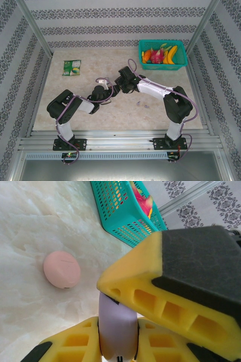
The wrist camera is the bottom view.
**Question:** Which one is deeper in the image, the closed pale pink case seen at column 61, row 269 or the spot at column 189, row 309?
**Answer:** The closed pale pink case seen at column 61, row 269.

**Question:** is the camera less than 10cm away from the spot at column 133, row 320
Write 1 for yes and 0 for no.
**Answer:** 1

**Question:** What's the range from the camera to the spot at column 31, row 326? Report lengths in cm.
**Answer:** Roughly 14.2cm.

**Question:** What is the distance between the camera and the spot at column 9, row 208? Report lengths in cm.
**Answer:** Roughly 17.4cm.

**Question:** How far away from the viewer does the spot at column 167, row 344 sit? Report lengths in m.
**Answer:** Roughly 0.069m.

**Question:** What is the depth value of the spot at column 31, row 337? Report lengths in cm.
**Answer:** Roughly 13.9cm.

